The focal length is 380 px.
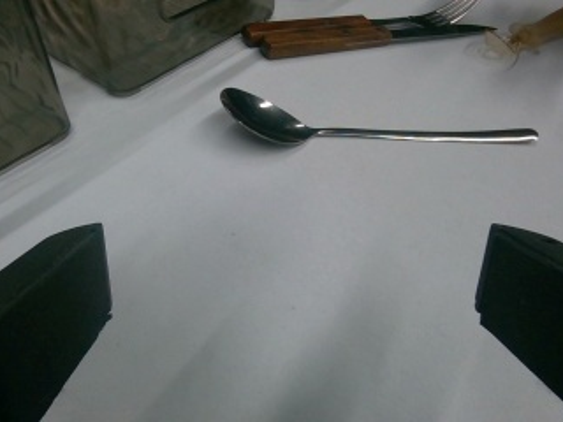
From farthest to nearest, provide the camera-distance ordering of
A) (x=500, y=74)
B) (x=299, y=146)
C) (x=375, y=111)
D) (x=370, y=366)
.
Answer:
(x=500, y=74), (x=375, y=111), (x=299, y=146), (x=370, y=366)

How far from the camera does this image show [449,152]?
0.22m

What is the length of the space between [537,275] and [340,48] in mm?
230

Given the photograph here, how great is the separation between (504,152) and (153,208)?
194mm

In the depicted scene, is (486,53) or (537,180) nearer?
(537,180)

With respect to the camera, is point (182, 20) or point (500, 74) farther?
point (500, 74)

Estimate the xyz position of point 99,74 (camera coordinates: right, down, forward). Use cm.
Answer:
(-9.9, -7.4, 20.0)

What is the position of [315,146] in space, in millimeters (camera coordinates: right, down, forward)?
(18, -34, 203)

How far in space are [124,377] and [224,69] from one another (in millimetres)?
184

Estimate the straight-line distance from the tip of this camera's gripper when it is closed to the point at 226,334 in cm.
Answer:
4.8

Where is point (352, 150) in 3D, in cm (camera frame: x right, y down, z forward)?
(3.8, -3.2, 20.6)

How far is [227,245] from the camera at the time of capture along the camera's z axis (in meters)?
0.16

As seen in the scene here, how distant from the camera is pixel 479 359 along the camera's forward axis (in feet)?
0.47

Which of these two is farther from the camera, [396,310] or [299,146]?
[299,146]

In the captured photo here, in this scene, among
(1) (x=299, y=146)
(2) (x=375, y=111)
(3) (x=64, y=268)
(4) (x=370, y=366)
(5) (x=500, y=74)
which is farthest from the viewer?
(5) (x=500, y=74)

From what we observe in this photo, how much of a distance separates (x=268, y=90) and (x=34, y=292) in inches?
7.62

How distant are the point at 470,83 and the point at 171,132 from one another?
0.20 meters

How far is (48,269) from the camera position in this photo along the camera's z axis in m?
0.06

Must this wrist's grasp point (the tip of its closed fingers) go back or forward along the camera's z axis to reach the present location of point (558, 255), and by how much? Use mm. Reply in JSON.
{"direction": "back", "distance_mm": 41}

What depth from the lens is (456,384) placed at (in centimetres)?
13.7

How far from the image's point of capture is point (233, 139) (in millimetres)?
198

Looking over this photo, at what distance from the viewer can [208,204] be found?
169mm

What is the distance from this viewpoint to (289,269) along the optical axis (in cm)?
15.5

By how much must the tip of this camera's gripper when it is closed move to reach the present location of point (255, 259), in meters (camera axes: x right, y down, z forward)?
(-0.013, 0.012, 0.042)

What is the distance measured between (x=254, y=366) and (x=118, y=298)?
0.06 m

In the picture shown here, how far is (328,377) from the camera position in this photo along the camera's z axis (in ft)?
0.43

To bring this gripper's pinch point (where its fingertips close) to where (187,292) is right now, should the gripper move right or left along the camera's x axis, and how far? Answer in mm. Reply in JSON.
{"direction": "left", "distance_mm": 38}
